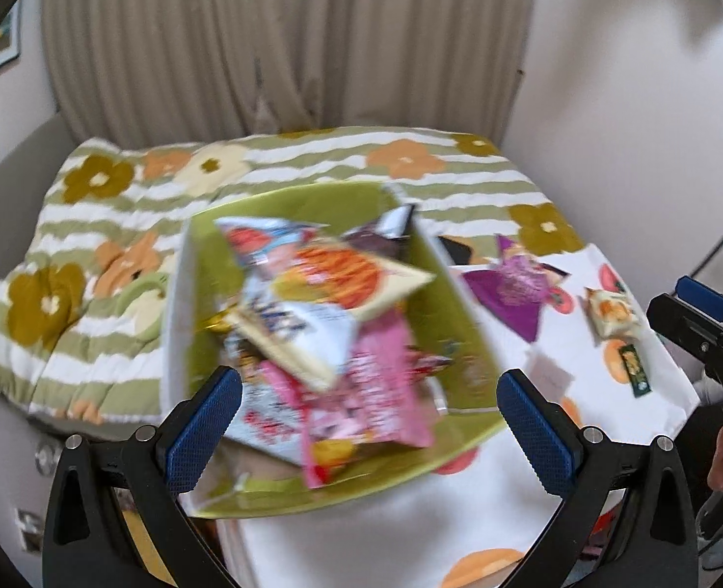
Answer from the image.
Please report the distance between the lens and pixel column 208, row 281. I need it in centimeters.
about 32.5 centimeters
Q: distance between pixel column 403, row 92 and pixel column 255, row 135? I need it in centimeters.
about 68.3 centimeters
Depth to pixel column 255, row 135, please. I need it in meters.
about 1.025 meters
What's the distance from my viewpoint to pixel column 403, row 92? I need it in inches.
about 45.0 inches
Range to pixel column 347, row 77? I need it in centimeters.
about 102.9 centimeters
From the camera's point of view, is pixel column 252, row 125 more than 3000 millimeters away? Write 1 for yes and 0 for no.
0
